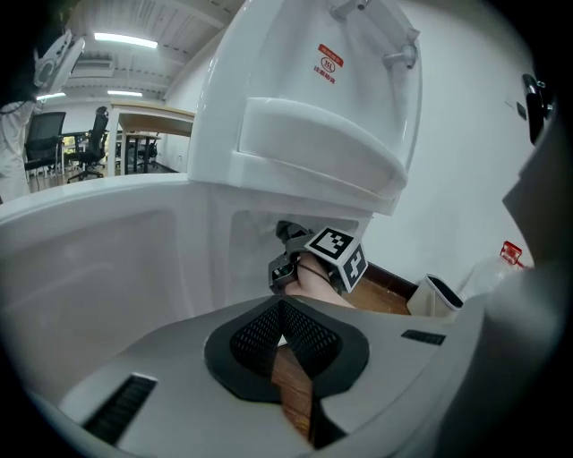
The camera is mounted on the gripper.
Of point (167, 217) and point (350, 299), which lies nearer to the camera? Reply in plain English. Going with point (167, 217).
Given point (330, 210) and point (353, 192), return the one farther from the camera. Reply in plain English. Point (330, 210), it's more distant.
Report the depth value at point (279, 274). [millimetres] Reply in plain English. Point (279, 274) sits about 213 mm away.
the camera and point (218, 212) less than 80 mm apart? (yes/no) no
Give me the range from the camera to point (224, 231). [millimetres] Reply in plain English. Somewhere near 127 mm.
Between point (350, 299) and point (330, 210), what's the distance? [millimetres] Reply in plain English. About 536 mm.
